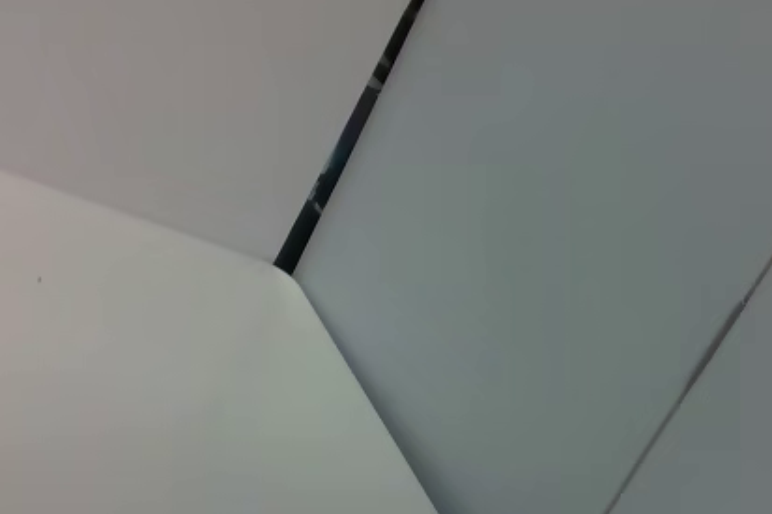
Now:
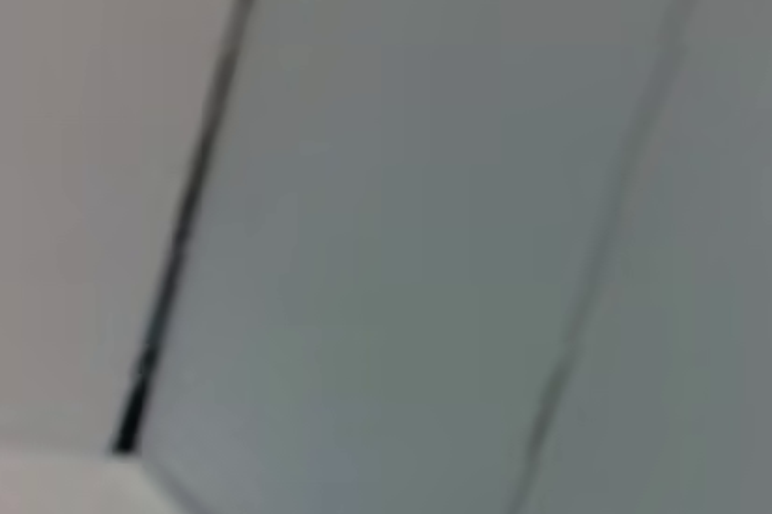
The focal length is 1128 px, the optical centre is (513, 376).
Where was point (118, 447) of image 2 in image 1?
[281, 262]
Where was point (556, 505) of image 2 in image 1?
[701, 443]
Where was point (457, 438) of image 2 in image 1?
[616, 346]
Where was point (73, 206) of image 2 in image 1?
[295, 14]
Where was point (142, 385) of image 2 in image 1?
[317, 210]
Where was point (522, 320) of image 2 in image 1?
[718, 244]
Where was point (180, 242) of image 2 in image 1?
[387, 75]
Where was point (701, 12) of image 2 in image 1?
out of view
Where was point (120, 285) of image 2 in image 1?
[320, 104]
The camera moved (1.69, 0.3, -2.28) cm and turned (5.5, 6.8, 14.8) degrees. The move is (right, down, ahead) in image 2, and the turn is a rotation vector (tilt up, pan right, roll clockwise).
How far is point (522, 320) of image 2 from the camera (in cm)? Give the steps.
Same point in image 1: (718, 244)
Lens distortion: small
With the camera's turn undone = (718, 244) rotated by (-5.5, -6.8, -14.8) degrees = (557, 323)
Parallax in x = 557 - 522 = 35 px
Pixels from centre = 557 - 513 = 44 px
Depth = (focal length * move right - pixels from centre * move ahead) / parallax = (1128 * 1.69 - 44 * (-2.28)) / 35 = (1906.32 - (-100.32)) / 35 = 2006.64 / 35 = 57.3 cm
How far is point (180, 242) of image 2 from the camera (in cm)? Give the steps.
Same point in image 1: (387, 75)
Lens distortion: small
With the camera's turn undone = (387, 75) rotated by (-5.5, -6.8, -14.8) degrees = (194, 241)
Parallax in x = 194 - 180 = 14 px
Pixels from centre = 194 - 513 = -319 px
Depth = (focal length * move right - pixels from centre * move ahead) / parallax = (1128 * 1.69 - (-319) * (-2.28)) / 14 = (1906.32 - 727.32) / 14 = 1179 / 14 = 84.2 cm
